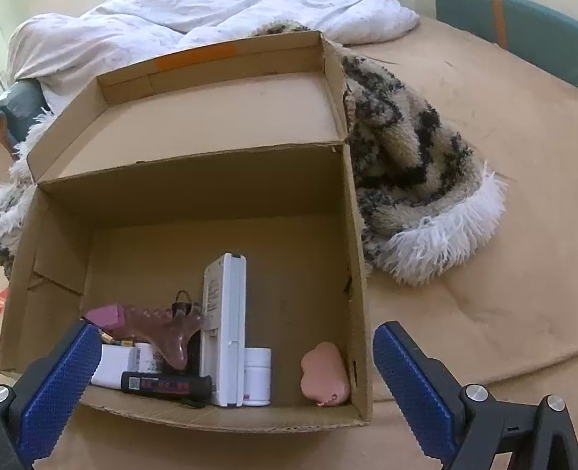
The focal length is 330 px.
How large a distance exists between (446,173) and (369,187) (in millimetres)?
90

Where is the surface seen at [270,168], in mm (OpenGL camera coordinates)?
(-13, 50, -246)

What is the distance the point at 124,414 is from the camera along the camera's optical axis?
0.158 m

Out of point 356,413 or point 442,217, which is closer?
point 356,413

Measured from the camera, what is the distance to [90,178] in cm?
24.0

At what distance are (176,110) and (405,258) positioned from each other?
26.4cm

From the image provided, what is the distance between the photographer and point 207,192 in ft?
0.903

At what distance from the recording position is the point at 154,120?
11.38 inches

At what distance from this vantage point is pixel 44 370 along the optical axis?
6.8 cm

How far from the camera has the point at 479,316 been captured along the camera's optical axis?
0.876 feet

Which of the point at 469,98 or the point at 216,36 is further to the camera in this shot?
the point at 216,36

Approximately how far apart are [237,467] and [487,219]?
1.021 ft

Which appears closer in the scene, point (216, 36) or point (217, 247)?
point (217, 247)

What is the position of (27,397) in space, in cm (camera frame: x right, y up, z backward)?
(-6.4, -4.3, -5.5)

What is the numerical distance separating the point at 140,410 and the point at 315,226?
0.217 m

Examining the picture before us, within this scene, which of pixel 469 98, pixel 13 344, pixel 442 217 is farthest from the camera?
pixel 469 98

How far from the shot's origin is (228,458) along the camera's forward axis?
8.17 inches

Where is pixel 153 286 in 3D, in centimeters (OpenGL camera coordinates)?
(-13.2, -5.1, -29.9)

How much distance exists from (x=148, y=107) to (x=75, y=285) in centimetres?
21.2

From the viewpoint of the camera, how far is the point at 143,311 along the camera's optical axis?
284 millimetres

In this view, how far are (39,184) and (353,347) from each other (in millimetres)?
309

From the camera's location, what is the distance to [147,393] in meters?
0.224

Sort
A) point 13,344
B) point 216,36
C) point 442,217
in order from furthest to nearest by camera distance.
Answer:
point 216,36
point 442,217
point 13,344
